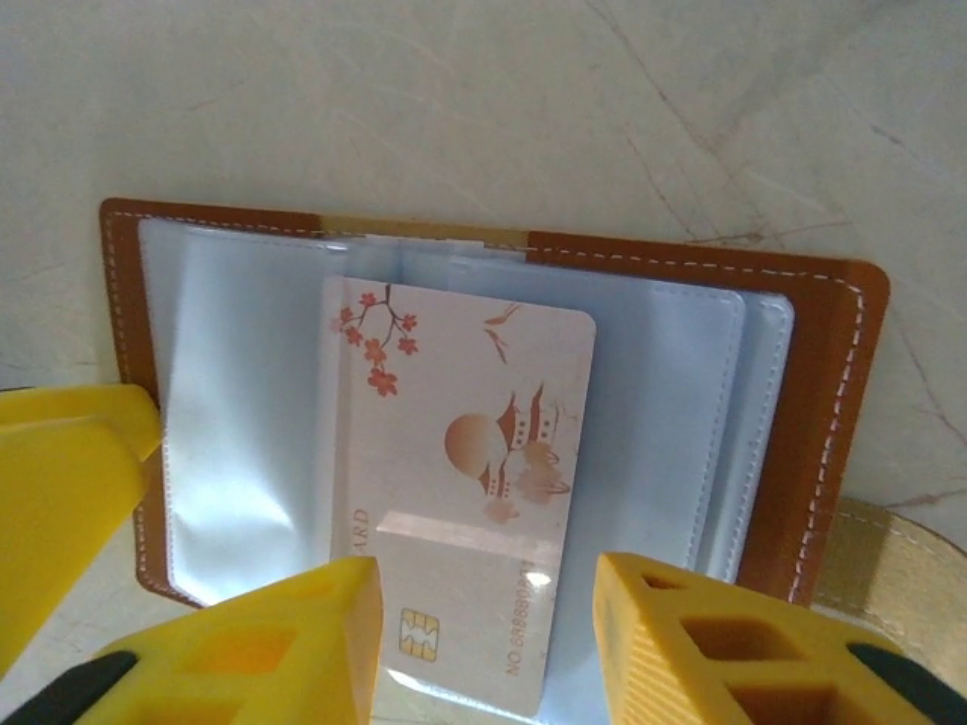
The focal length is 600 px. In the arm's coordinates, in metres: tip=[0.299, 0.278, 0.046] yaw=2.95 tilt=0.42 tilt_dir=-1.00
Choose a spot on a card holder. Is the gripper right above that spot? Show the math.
Card holder: at (824, 423)
Going straight down, the gripper lands at: (520, 527)
Gap right in the image ≈ 0.052 m
Gap up in the image ≈ 0.022 m
Image right, in the arm's axes = (cos(yaw), sin(yaw)) = (cos(2.95), sin(2.95)) = (-0.982, 0.190)
Image up, in the arm's axes = (-sin(yaw), cos(yaw)) = (-0.190, -0.982)
Move = gap right × image right + gap up × image up = 0.052 × (-0.982, 0.190) + 0.022 × (-0.190, -0.982) = (-0.055, -0.012) m
New position = tip + move = (0.299, 0.278) + (-0.055, -0.012) = (0.244, 0.266) m
Length of the move = √((-0.055)² + (-0.012)²) = 0.056 m
Lined up (within 0.02 m)? 0.056 ≥ 0.02, so no
